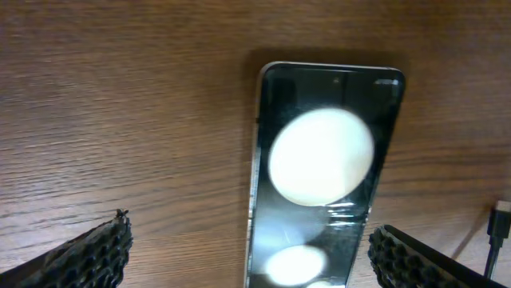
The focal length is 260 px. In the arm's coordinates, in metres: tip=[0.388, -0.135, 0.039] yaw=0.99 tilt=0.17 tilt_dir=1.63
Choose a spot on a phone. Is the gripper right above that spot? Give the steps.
Phone: pixel (329, 104)
Going straight down, the gripper lands at: (241, 173)
Error right in the image ≈ 0.044 m
Error up in the image ≈ 0.039 m
Image right, in the arm's axes = (cos(yaw), sin(yaw)) = (cos(0.99), sin(0.99)) = (0.549, 0.836)
Image up, in the arm's axes = (-sin(yaw), cos(yaw)) = (-0.836, 0.549)
Move = error right * image right + error up * image up = 0.044 * (0.549, 0.836) + 0.039 * (-0.836, 0.549) = (-0.008, 0.058) m
Goal = tip + move = (0.388, -0.135) + (-0.008, 0.058) = (0.380, -0.077) m
Length of the move = sqrt((-0.008)^2 + 0.058^2) = 0.059 m
Lined up (within 0.02 m)? 0.059 >= 0.02, so no
